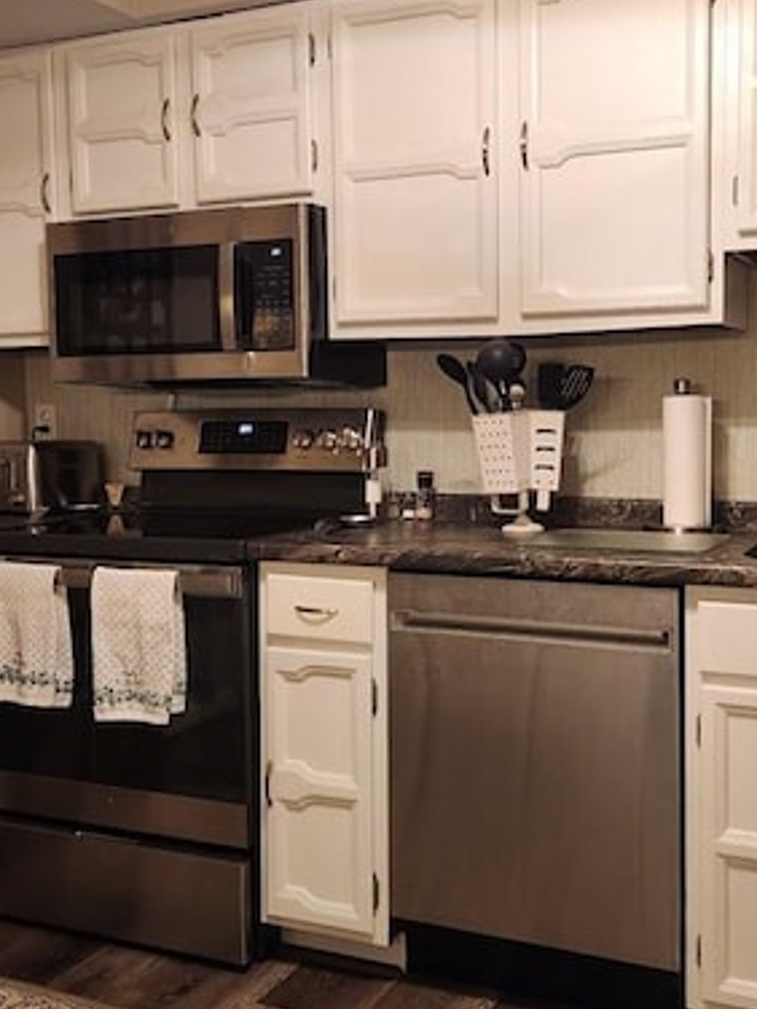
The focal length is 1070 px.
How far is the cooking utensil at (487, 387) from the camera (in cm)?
254.8
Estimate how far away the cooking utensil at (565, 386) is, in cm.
257.8
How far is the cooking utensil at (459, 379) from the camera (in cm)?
255.5
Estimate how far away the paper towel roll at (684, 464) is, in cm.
243.4
